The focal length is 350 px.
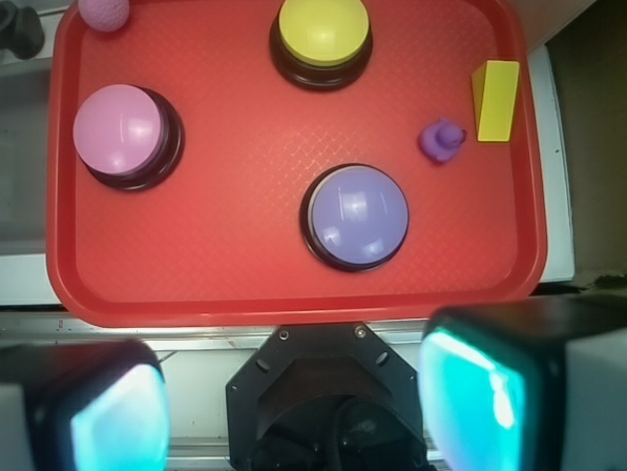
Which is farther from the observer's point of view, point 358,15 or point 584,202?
point 584,202

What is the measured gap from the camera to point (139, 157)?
0.824ft

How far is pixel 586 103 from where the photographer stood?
30.0 cm

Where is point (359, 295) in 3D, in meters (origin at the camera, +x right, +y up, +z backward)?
(0.039, -0.050, -0.290)

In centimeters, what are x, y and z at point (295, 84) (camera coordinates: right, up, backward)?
(-1.5, 12.9, -29.3)

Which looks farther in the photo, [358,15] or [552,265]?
[552,265]

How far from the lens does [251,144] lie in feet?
0.950

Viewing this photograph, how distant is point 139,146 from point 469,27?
12.23 inches

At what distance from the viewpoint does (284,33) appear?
26.5 centimetres

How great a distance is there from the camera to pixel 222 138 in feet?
0.944

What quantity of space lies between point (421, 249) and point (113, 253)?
258mm

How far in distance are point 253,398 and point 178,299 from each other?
0.100 m

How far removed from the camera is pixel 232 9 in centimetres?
29.5

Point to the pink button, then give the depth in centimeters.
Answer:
[122,131], 24.8 centimeters

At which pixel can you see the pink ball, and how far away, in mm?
(104,4), 252 mm

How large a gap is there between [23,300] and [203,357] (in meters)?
0.167

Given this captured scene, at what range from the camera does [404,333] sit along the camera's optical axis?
0.961 ft

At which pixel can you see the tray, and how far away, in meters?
(241, 284), 0.283 meters

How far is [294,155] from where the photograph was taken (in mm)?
292
